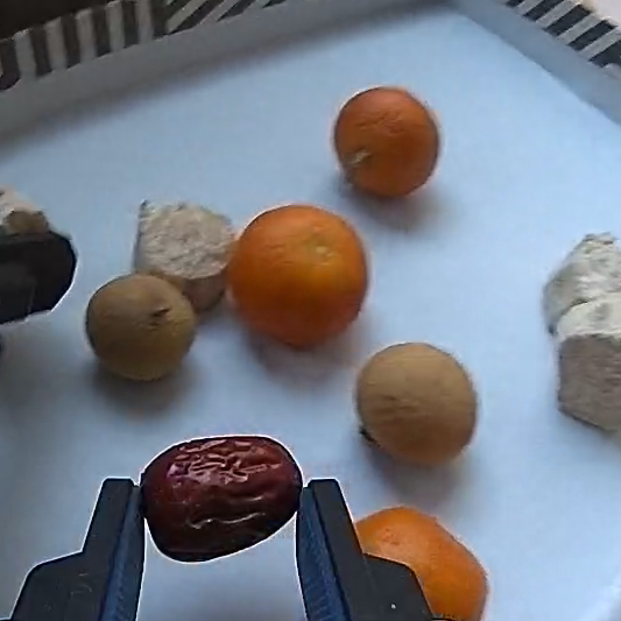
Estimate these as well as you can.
2 centimetres wide hole, the small orange at (301, 265) pass or not
Answer:
no
How much is the width of the brown round fruit at (417, 401) in cm?
Answer:
2.6
What is the Euclidean distance between the small orange at (301, 265) and the dark red date at (216, 495) in cm?
Answer:
6.5
Give me the range from the camera to the small orange at (301, 265). Use cm.
Answer:
16.1
